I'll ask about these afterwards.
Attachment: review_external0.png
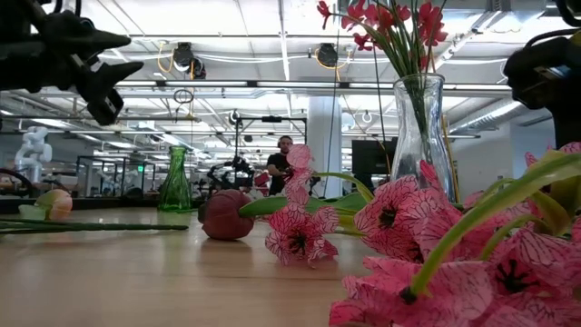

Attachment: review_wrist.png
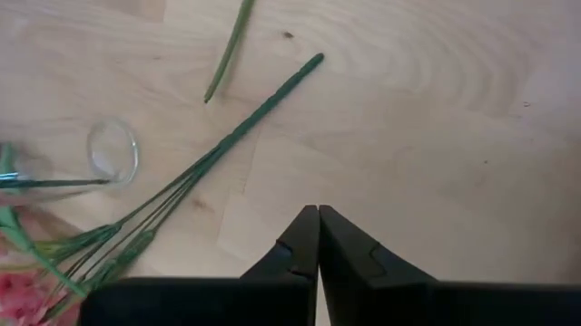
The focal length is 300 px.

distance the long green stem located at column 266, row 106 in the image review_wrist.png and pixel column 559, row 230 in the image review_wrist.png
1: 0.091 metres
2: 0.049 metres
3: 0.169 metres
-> 3
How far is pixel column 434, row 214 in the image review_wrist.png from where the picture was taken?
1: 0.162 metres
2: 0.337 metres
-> 1
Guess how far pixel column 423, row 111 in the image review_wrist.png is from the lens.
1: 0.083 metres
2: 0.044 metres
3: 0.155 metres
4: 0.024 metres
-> 3
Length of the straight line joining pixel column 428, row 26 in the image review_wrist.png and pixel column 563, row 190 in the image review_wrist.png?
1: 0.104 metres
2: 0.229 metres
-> 1
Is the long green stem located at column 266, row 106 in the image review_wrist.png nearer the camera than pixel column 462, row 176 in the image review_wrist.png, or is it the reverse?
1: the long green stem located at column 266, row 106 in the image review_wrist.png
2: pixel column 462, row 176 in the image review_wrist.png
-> 2
